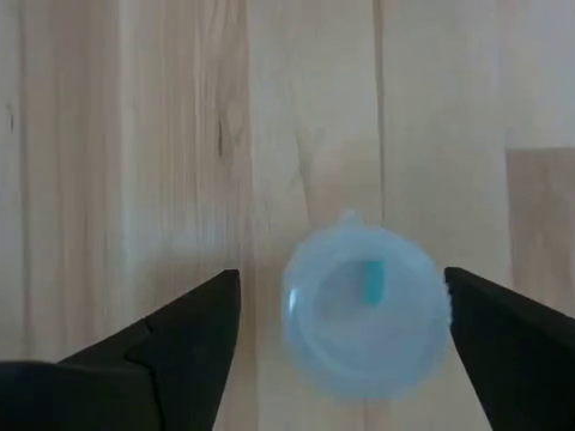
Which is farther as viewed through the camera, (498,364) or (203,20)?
(203,20)

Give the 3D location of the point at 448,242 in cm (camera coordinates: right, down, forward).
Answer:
(5.4, 0.9, 12.7)

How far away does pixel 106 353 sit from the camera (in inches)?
2.46

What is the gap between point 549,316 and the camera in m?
0.072

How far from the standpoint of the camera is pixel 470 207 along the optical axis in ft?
0.419

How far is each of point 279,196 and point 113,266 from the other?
0.197ft

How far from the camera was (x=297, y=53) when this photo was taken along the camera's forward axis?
0.436ft

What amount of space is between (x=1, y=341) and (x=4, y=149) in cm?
6.4

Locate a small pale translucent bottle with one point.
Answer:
(364, 314)

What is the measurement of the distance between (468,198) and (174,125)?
0.103 metres

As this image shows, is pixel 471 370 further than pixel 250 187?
No

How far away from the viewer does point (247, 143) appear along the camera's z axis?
0.132m

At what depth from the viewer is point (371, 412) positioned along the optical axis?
0.412 ft

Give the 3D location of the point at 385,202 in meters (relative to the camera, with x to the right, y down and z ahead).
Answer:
(0.033, -0.004, 0.129)

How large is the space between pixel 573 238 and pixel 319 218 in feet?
0.284

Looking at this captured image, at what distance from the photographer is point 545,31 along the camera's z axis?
5.12 inches

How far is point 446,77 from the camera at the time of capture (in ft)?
0.428

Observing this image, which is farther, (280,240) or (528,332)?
(280,240)
